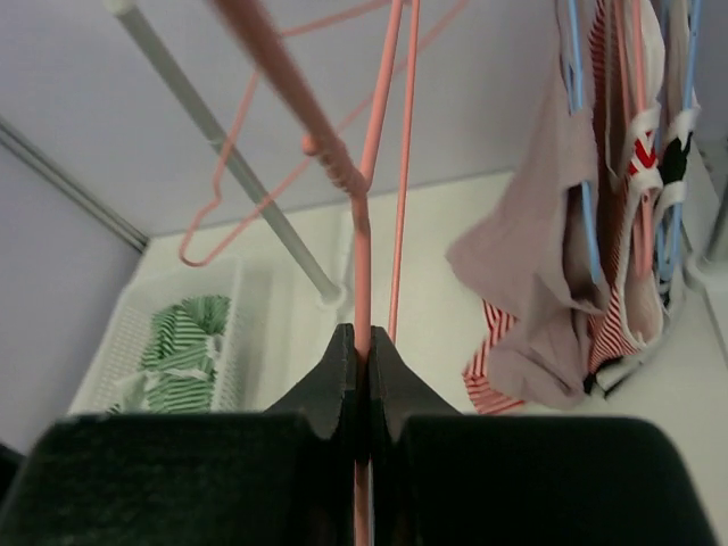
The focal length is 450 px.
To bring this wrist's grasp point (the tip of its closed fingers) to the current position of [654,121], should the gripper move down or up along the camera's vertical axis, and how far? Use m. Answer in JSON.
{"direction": "up", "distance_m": 0.113}

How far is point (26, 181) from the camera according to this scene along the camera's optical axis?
85.3 centimetres

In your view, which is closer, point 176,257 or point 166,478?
point 166,478

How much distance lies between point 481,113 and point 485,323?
323 mm

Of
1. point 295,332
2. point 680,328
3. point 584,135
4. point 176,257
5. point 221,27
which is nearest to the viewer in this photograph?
point 584,135

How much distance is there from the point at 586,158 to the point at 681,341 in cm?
38.5

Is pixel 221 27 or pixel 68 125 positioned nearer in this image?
pixel 221 27

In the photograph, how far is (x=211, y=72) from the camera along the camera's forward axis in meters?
0.67

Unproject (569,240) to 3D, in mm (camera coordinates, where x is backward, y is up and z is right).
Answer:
(-355, 30, 161)

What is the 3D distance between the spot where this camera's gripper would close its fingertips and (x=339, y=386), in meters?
0.06

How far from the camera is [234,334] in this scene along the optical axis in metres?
0.67

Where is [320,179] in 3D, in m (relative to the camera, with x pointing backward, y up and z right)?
(-0.840, 0.186, -0.091)

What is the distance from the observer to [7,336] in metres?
0.80

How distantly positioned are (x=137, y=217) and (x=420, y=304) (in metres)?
0.71

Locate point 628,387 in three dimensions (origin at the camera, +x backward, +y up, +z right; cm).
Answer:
(-51.3, -12.7, 30.2)

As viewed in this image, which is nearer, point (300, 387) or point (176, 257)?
point (300, 387)

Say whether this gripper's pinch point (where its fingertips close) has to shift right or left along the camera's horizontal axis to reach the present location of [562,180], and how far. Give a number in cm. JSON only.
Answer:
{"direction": "right", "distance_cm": 12.2}

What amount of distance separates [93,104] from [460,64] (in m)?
0.60

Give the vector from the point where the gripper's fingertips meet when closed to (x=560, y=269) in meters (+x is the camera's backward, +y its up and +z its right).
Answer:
(-0.233, 0.027, 0.167)

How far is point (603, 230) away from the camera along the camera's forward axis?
356mm

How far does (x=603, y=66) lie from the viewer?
35.6 cm

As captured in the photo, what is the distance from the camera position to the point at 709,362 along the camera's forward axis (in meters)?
0.50

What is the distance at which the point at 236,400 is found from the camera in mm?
675

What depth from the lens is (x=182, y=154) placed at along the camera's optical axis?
823 millimetres

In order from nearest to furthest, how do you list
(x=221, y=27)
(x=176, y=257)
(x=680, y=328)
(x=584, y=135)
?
(x=584, y=135) → (x=680, y=328) → (x=221, y=27) → (x=176, y=257)

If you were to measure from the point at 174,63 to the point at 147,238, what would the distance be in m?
0.76

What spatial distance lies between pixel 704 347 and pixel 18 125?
3.704 feet
